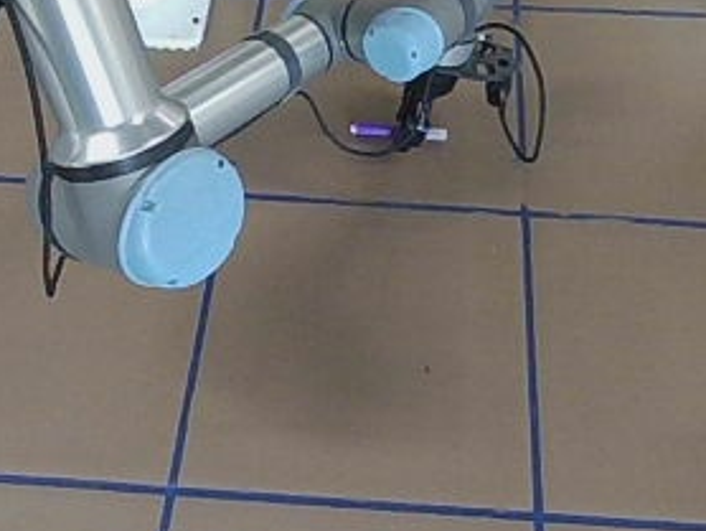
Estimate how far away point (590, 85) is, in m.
1.37
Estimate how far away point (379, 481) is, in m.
1.03
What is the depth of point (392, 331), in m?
1.14
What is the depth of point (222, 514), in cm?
100.9
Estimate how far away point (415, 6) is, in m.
0.99
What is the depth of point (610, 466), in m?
1.04
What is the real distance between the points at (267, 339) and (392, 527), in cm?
26.7
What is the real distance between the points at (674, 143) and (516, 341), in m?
0.40
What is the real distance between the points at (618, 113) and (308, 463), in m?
0.68
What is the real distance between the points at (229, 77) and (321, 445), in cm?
41.8
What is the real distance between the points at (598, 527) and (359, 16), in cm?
61.0
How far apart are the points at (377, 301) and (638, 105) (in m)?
0.50
